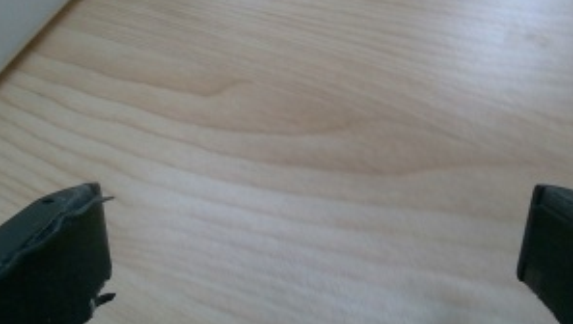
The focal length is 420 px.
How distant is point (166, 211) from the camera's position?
14.2 centimetres

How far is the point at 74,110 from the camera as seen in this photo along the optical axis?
0.171 m

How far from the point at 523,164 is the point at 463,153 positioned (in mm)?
19

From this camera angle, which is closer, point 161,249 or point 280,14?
point 161,249

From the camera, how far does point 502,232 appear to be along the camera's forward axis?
0.128 m

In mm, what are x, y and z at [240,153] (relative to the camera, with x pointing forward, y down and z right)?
(153, -3, -17)

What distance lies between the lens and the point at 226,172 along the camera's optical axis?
149 mm

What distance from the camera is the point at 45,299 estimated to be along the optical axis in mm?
67

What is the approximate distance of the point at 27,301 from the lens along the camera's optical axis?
0.063 m

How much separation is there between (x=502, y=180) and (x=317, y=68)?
3.18 inches

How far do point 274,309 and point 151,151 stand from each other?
0.076 meters

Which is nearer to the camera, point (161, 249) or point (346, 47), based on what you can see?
point (161, 249)

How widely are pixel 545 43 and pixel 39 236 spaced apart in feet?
0.612

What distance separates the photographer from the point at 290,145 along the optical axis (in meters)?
0.152

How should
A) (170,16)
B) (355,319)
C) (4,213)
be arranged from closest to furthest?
(355,319)
(4,213)
(170,16)

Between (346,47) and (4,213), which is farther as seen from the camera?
(346,47)

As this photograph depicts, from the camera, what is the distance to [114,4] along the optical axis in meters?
0.207

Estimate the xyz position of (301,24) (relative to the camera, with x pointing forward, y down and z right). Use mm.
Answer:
(187, -61, 7)

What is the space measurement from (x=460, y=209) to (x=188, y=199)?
90 millimetres

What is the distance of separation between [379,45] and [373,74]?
1.7cm

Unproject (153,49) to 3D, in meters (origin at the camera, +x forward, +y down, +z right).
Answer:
(0.187, -0.050, -0.059)

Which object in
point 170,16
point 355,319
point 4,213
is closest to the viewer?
point 355,319

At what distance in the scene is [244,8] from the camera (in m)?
0.197
